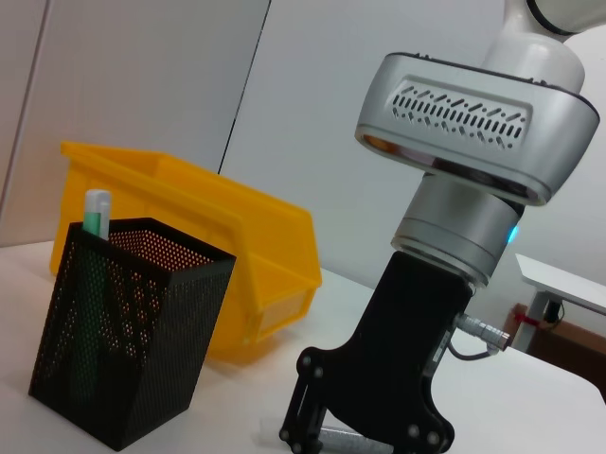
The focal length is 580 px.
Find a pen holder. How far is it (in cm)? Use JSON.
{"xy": [137, 295], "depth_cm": 31.1}
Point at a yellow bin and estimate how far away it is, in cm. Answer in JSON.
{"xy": [268, 232], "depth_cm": 56.4}
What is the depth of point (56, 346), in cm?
33.3
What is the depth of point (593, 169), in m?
2.516
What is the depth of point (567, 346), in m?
2.258
